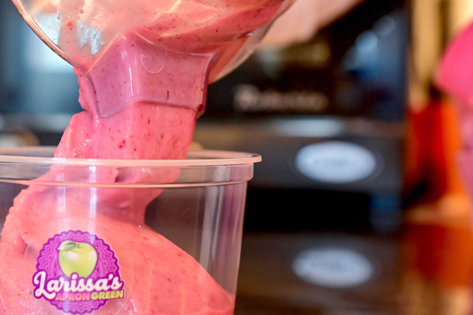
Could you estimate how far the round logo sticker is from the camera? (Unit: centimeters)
approximately 29.2 cm
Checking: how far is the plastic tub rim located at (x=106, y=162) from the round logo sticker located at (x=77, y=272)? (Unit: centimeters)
approximately 4.2 cm
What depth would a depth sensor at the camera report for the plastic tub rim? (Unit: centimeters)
approximately 29.2 cm
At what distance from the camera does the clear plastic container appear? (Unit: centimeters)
approximately 29.4 cm
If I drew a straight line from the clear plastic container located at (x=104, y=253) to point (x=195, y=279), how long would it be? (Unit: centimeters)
approximately 4.0 cm
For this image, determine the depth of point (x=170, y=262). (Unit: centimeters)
approximately 30.7 cm
